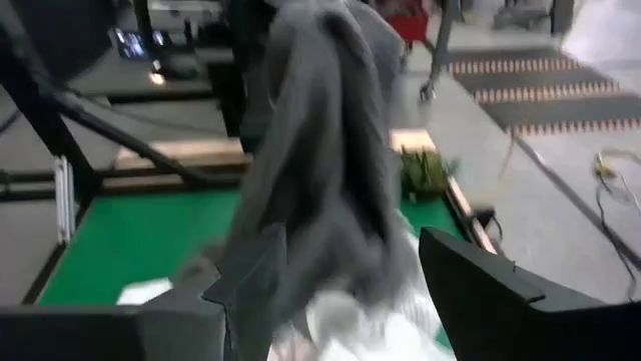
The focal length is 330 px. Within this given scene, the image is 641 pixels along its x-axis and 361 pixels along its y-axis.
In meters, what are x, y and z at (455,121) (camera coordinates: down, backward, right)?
(-0.455, -2.460, 0.988)

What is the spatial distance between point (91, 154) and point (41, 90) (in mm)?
163

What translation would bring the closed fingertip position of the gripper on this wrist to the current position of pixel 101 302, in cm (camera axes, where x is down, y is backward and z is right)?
(17.1, -39.8, -36.2)

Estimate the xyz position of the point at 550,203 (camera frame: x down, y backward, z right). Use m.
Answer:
(0.120, -1.848, 1.291)

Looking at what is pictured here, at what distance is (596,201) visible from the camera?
6.126 ft

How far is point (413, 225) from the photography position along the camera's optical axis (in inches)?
24.69

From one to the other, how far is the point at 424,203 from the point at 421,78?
2.635m

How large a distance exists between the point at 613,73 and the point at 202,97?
3935mm

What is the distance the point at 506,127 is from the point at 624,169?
29.28 inches

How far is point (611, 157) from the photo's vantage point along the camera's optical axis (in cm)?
216.8

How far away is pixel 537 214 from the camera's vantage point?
5.862ft

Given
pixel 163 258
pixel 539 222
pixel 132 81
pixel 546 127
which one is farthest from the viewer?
pixel 546 127

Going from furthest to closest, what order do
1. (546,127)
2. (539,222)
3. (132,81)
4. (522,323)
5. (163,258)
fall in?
(546,127), (539,222), (132,81), (163,258), (522,323)

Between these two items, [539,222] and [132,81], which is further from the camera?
[539,222]

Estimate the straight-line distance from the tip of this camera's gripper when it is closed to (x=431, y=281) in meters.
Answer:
0.027

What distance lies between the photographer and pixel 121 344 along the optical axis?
3.6 cm

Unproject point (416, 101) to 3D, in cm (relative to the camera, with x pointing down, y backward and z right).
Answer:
(-66.0, -268.1, 75.3)

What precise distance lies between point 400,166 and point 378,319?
0.319 meters

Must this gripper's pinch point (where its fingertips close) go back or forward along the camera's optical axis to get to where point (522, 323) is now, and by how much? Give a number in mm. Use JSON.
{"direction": "back", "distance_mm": 50}

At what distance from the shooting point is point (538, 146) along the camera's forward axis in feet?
7.386

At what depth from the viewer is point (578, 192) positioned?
6.307 ft

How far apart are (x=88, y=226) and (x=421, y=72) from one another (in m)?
3.045

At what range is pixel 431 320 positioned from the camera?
1.479 ft

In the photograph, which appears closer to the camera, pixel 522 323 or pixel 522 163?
pixel 522 323

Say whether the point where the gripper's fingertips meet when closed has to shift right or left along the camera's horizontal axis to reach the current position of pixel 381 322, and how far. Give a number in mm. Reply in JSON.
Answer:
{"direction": "right", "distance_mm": 64}

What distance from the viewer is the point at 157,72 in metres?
0.939
